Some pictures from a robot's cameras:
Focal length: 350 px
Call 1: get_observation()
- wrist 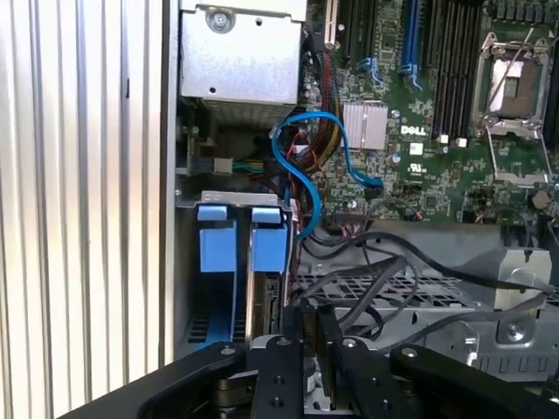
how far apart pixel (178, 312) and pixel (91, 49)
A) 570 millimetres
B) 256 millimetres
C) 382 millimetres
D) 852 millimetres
B
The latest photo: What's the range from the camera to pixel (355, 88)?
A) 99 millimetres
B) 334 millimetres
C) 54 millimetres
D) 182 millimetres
B
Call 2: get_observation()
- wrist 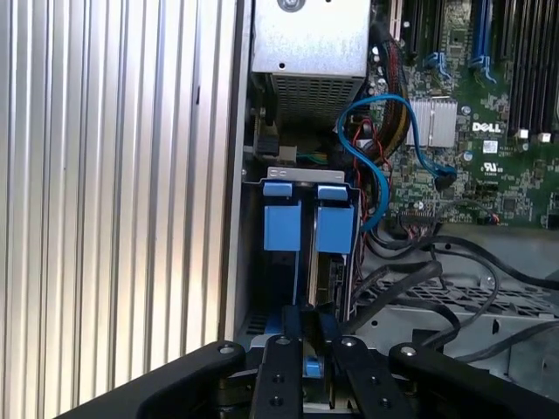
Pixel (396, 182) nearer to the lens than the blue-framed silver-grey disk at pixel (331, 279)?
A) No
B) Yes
A
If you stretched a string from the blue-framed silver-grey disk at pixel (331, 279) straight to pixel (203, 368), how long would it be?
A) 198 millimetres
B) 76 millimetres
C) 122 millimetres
C
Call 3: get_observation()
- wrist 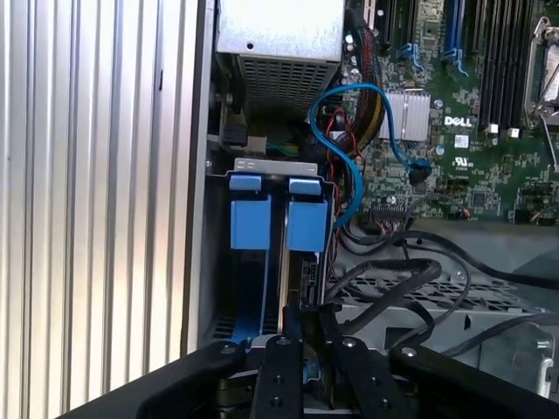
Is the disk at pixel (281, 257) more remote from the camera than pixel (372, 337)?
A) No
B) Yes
A
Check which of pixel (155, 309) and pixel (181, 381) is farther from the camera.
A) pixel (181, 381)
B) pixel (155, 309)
B
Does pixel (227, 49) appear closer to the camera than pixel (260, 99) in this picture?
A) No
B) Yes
B
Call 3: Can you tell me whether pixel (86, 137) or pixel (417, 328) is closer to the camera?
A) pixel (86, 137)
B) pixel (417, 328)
B
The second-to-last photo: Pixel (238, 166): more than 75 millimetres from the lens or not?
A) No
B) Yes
B
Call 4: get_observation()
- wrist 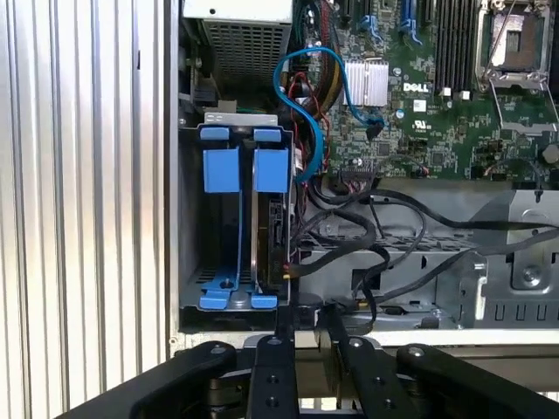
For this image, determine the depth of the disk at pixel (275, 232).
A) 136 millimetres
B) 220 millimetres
B
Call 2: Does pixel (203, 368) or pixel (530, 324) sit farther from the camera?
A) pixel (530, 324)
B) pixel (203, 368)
A
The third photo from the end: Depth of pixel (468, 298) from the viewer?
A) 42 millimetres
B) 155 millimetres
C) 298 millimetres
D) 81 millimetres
C
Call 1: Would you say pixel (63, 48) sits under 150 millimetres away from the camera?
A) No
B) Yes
A
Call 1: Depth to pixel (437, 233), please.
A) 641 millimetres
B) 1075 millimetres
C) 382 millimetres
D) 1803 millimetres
C
